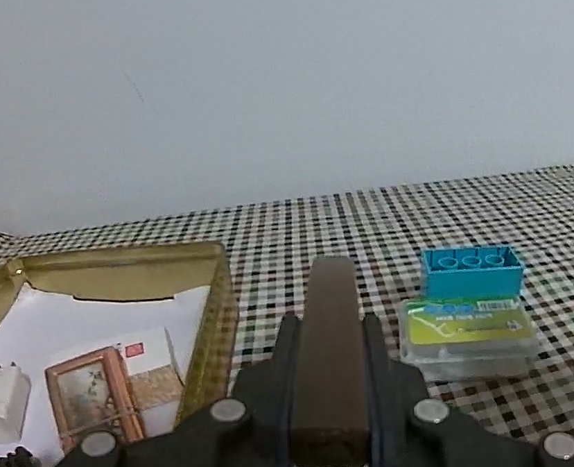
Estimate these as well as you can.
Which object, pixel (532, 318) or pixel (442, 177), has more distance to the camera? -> pixel (442, 177)
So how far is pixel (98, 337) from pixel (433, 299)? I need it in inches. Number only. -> 9.1
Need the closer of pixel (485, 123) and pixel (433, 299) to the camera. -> pixel (433, 299)
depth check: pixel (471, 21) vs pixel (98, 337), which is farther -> pixel (471, 21)
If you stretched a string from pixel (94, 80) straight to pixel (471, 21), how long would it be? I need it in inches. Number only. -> 18.0
